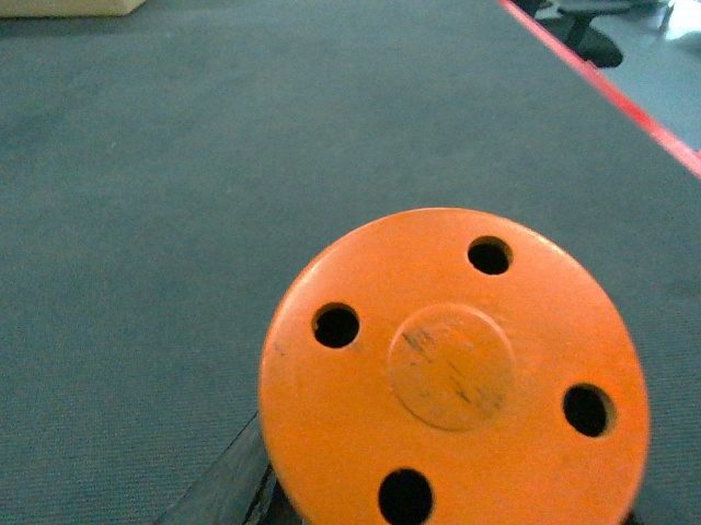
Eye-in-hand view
orange cap pixel - (455, 366)
the point at (55, 267) → the point at (84, 96) length - 0.370 m
